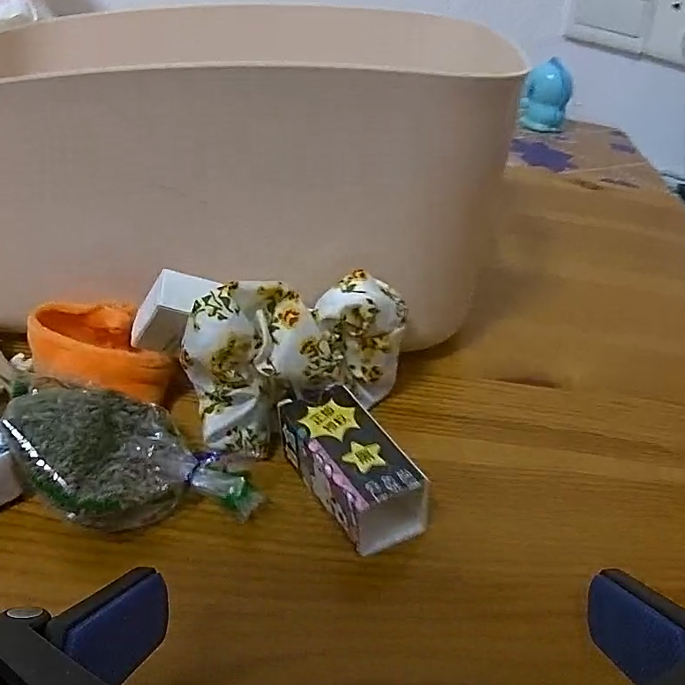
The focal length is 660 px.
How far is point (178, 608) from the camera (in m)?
0.175
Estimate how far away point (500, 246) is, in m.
0.357
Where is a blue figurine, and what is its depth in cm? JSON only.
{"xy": [545, 99], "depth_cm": 53.6}
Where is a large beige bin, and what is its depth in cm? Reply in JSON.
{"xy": [64, 158], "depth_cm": 19.2}
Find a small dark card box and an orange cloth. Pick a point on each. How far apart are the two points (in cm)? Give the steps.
Small dark card box: at (339, 449), depth ≈ 19.3 cm
Orange cloth: at (74, 342), depth ≈ 21.8 cm
Offset across the image ≈ 10.4 cm
Depth offset = 21.8 − 19.3 = 2.5 cm
Straight-line distance = √(offset across the image² + depth offset²) = √(10.4² + 2.5²) = 10.7 cm
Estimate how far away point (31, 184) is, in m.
0.198
